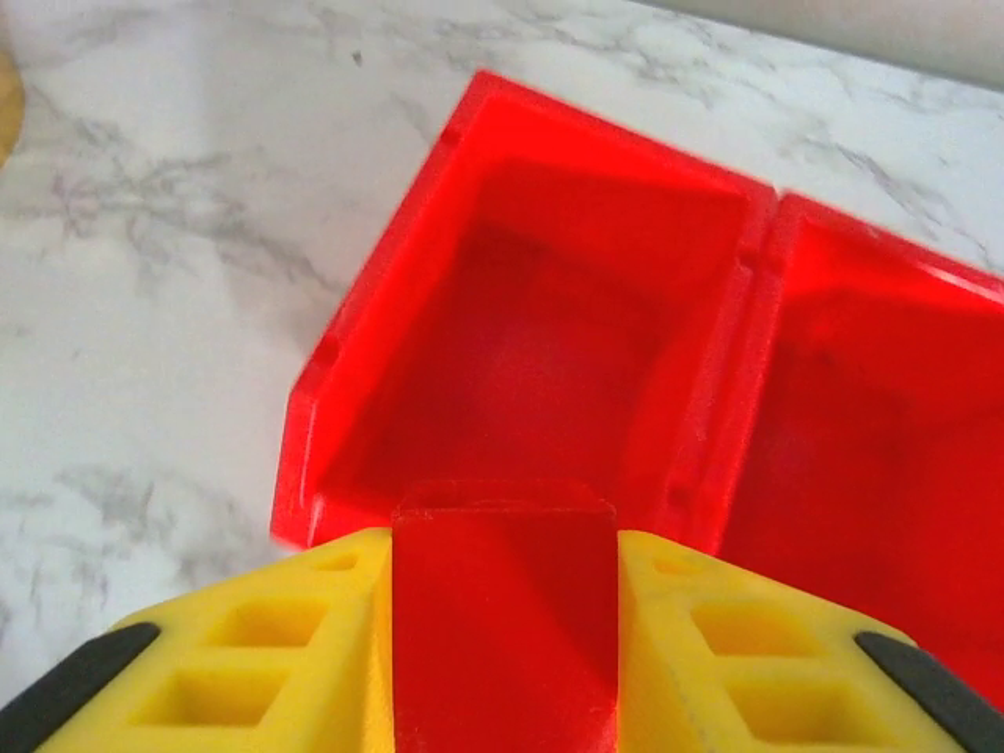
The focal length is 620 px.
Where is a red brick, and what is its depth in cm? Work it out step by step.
Position in the image: (502, 626)
Endpoints: (392, 625), (617, 625)
Span in pixels = 617 − 392 = 225 px
Real span ≈ 3.1 cm
Distance from the camera = focal length × real span ÷ span in pixels = 620 × 3.1 ÷ 225 = 8.5 cm
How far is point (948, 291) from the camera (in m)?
0.22
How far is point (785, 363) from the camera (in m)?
0.28
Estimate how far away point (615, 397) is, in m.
0.27
